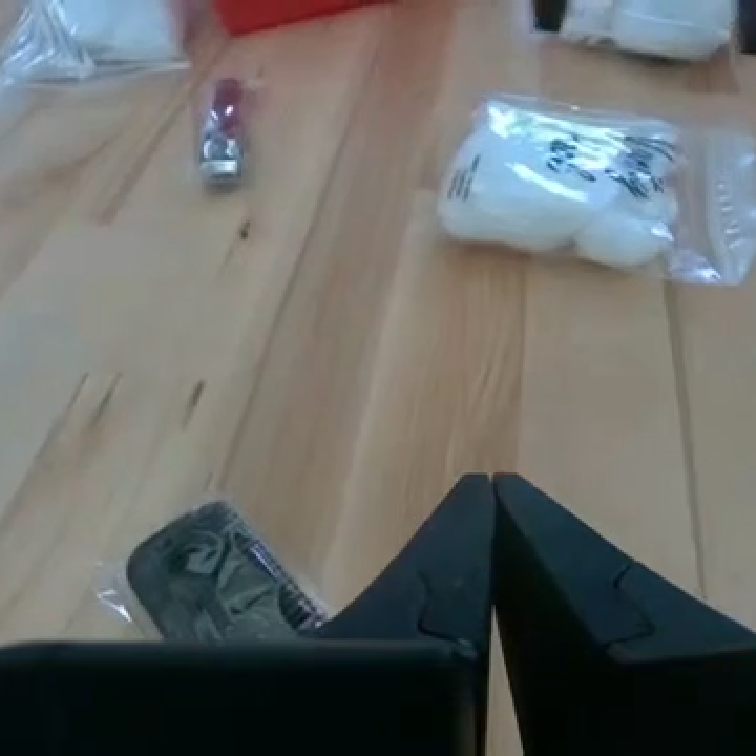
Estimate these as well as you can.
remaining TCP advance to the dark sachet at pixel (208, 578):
3.9 centimeters
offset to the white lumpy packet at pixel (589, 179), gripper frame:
Right 4.0 centimeters, up 4.2 centimeters, forward 14.1 centimeters
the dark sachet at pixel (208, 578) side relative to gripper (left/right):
Left
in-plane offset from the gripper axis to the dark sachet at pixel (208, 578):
Left 6.4 centimeters, down 4.3 centimeters
